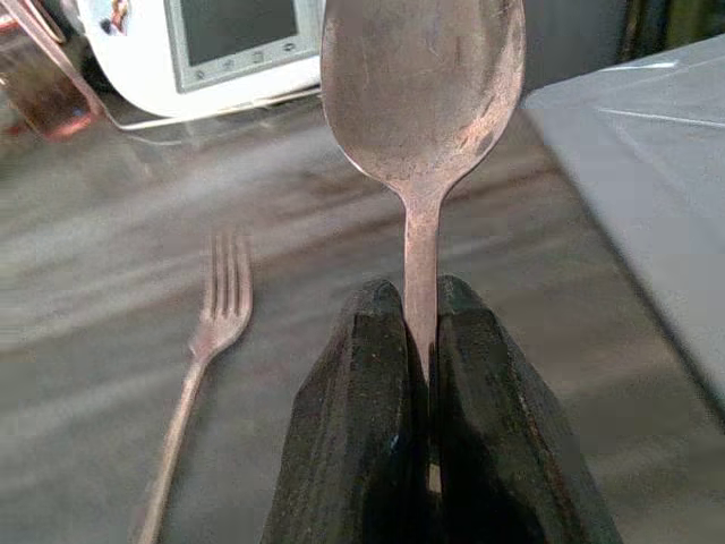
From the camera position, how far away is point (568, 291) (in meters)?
0.14

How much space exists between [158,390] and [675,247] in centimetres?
17.3

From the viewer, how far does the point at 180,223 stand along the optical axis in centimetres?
23.4

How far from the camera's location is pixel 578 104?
21.5 cm

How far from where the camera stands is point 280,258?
18.9 cm

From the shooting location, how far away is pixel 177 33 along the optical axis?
30.9 centimetres

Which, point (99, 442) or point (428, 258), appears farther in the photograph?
point (99, 442)

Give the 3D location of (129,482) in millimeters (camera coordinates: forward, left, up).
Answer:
(133, 68, -64)

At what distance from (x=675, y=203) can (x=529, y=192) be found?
4.7cm

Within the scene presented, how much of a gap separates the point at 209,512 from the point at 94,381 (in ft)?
0.26

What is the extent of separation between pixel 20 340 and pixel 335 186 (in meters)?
0.15

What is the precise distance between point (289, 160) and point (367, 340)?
0.644 feet

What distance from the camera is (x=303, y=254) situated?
187 millimetres

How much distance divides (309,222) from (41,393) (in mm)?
122

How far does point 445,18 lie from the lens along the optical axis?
0.358ft

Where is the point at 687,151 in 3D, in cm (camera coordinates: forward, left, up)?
(17.0, -12.2, 4.2)

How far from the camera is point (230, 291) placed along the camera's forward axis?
0.18 meters

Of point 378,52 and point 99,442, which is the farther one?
point 99,442

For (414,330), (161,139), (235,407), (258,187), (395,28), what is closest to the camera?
(414,330)

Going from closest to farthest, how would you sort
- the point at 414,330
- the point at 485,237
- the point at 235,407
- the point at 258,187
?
the point at 414,330, the point at 235,407, the point at 485,237, the point at 258,187

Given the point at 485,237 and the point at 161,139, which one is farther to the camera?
the point at 161,139

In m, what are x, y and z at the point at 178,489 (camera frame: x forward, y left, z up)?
(0.127, 0.051, -0.063)

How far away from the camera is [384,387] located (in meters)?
0.06
